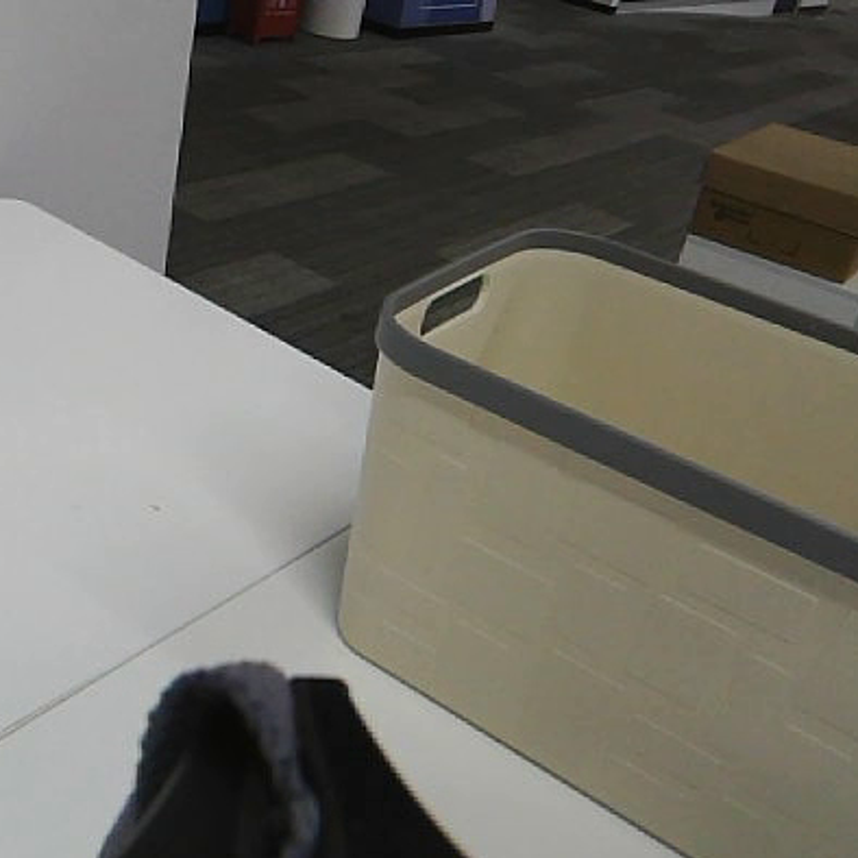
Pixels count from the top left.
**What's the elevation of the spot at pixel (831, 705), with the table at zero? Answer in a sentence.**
The spot at pixel (831, 705) is 133 mm above the table.

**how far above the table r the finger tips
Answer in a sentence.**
The tool tip's height over the table is 339 mm.

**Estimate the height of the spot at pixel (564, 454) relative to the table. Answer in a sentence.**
Measured up from the table, the spot at pixel (564, 454) is at 191 mm.

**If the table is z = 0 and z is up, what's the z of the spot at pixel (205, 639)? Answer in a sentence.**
Relative to the table, the height of the spot at pixel (205, 639) is 0 mm.

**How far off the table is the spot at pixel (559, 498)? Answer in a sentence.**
Relative to the table, the height of the spot at pixel (559, 498) is 168 mm.

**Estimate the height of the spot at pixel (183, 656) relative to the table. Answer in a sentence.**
Measured up from the table, the spot at pixel (183, 656) is at 0 mm.

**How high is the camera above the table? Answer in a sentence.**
The lens's height over the table is 431 mm.

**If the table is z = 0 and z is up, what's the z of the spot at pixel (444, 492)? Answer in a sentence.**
Measured up from the table, the spot at pixel (444, 492) is at 139 mm.

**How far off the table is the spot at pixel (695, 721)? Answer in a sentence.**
Relative to the table, the height of the spot at pixel (695, 721) is 88 mm.

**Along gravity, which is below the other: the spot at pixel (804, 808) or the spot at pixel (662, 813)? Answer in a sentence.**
The one that's lower is the spot at pixel (662, 813).

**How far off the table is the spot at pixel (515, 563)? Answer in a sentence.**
Measured up from the table, the spot at pixel (515, 563) is at 121 mm.

